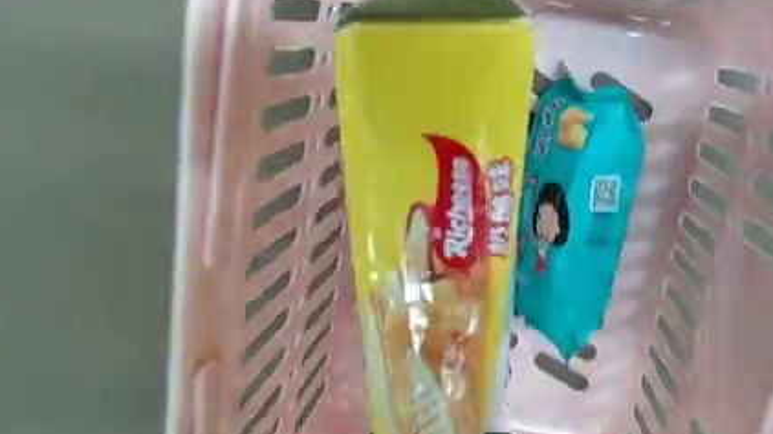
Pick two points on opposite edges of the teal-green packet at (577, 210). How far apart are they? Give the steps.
True size ≈ 12.8 cm
Opposite edges: (557, 349), (597, 73)
Apparent size = √((597 - 557)² + (349 - 73)²) = 279 px
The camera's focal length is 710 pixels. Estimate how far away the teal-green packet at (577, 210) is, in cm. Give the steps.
Depth = focal length · true size / apparent size = 710 · 12.8 / 279 = 32.6 cm
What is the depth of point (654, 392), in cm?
33.1
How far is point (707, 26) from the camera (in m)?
0.298
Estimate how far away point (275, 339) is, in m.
0.268
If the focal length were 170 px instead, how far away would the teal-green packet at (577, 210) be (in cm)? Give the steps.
Depth = focal length · true size / apparent size = 170 · 12.8 / 279 = 7.8 cm
